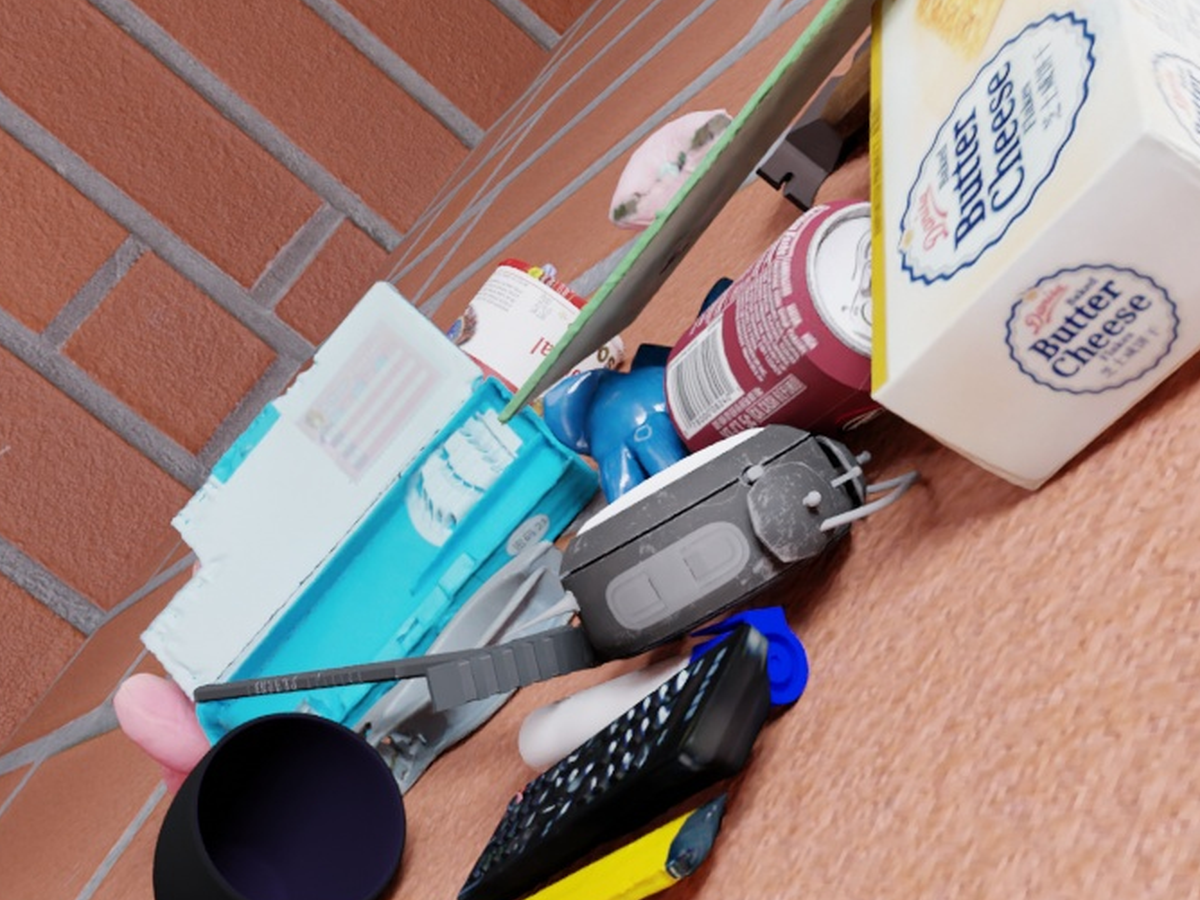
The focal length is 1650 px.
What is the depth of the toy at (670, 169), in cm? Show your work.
Endpoints: (718, 109), (618, 227)
True span ≈ 9.8 cm
Span in pixels = √((718 − 618)² + (227 − 109)²) = 155 px
Depth = focal length × true span ÷ span in pixels = 1650 × 9.8 ÷ 155 = 104.3 cm
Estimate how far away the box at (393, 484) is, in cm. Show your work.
Endpoints: (508, 390), (204, 730)
True span ≈ 22.9 cm
Span in pixels = √((508 − 204)² + (730 − 390)²) = 456 px
Depth = focal length × true span ÷ span in pixels = 1650 × 22.9 ÷ 456 = 82.9 cm
